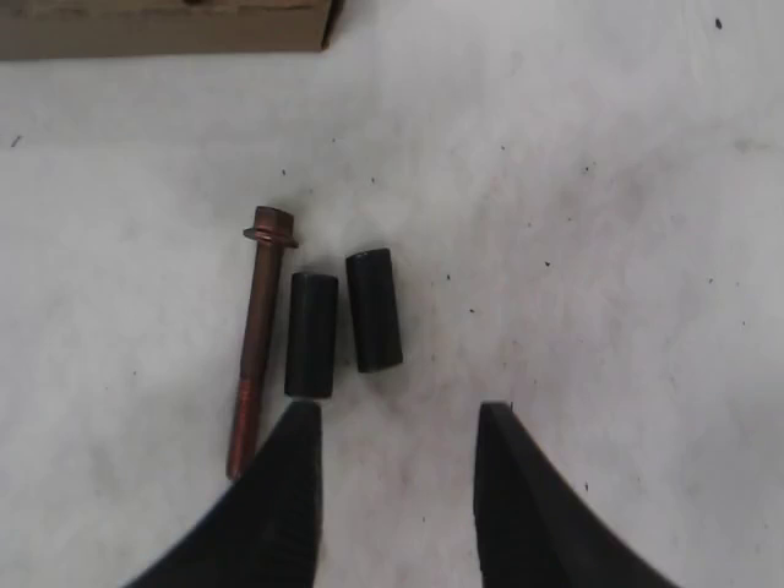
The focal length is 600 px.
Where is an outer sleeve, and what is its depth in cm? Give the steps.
Location: (374, 309)
Endpoints: (366, 251), (381, 369)
Span in the image = √((381 − 366)² + (369 − 251)²) = 119 px
Real span ≈ 4.1 cm
Distance = focal length × real span / span in the image = 600 × 4.1 / 119 = 20.7 cm
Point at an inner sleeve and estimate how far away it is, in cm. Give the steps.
Location: (311, 332)
Endpoints: (287, 334), (336, 337)
Span in the image = √((336 − 287)² + (337 − 334)²) = 49 px
Real span ≈ 1.6 cm
Distance = focal length × real span / span in the image = 600 × 1.6 / 49 = 19.6 cm
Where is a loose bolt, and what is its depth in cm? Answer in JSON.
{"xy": [260, 343], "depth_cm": 20.4}
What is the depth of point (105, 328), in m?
0.204
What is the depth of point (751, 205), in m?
0.231
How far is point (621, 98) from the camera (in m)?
0.224
